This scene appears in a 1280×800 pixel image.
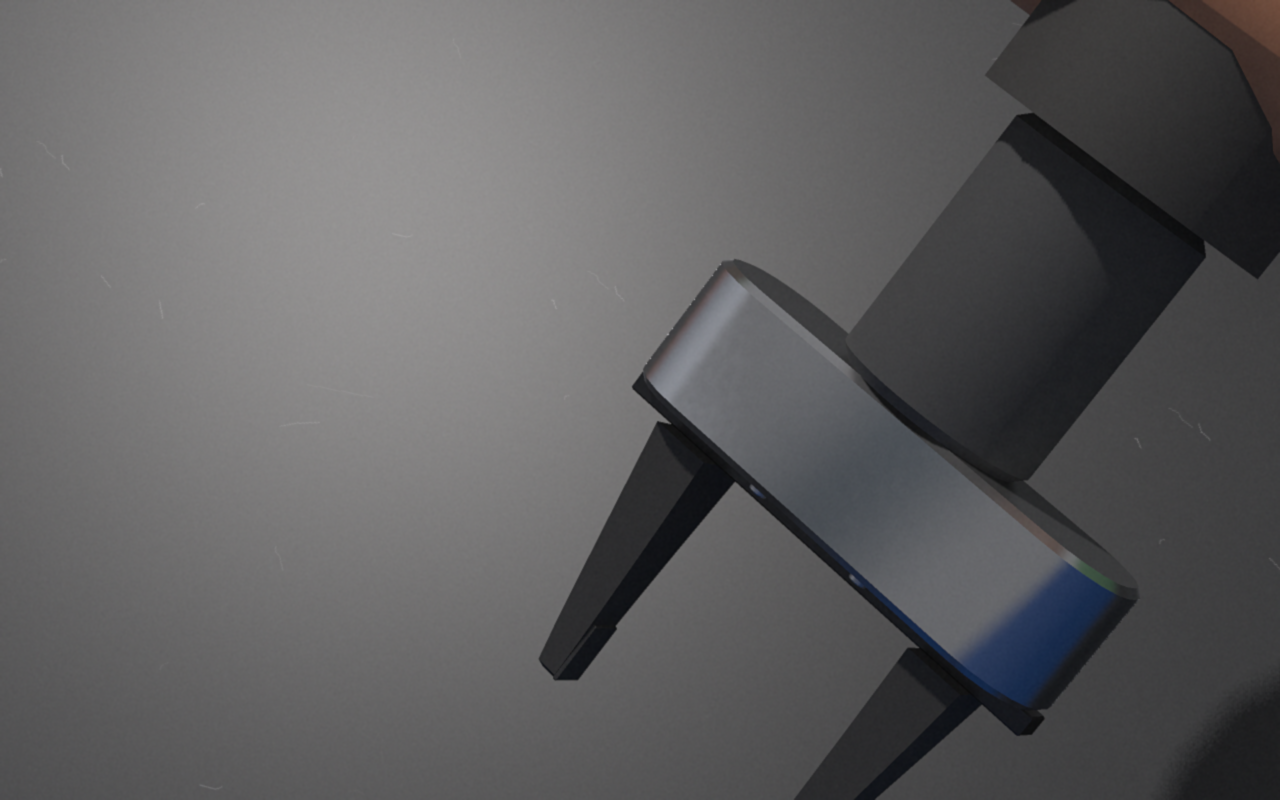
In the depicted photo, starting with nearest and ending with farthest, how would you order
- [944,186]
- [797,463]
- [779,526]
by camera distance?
[797,463] → [779,526] → [944,186]

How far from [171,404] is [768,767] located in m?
0.24

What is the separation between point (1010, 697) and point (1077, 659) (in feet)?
0.06

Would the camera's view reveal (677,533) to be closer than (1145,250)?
No

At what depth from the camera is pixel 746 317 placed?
1.871 ft

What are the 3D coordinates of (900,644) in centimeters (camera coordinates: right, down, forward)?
(8.5, 8.0, 76.8)

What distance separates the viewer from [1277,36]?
19.70 inches

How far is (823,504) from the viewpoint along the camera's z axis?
0.56 m

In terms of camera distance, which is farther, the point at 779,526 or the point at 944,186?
the point at 944,186

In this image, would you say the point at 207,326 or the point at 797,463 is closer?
the point at 797,463

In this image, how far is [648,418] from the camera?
31.55 inches

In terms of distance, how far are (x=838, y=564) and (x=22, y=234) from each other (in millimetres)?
385

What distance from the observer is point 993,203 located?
543 millimetres

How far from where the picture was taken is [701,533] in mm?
784

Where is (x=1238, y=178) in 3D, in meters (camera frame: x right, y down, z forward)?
(0.132, -0.049, 0.518)

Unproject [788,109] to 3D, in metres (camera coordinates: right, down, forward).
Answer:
(0.054, -0.106, 0.851)

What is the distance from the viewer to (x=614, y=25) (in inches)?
34.11

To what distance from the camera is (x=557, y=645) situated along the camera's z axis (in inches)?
23.74

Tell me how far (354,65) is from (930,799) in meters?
0.34

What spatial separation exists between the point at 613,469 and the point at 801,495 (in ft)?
0.79

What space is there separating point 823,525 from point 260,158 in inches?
14.15

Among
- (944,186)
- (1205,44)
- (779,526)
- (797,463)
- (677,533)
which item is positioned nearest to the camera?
(1205,44)

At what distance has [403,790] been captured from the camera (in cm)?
74.8
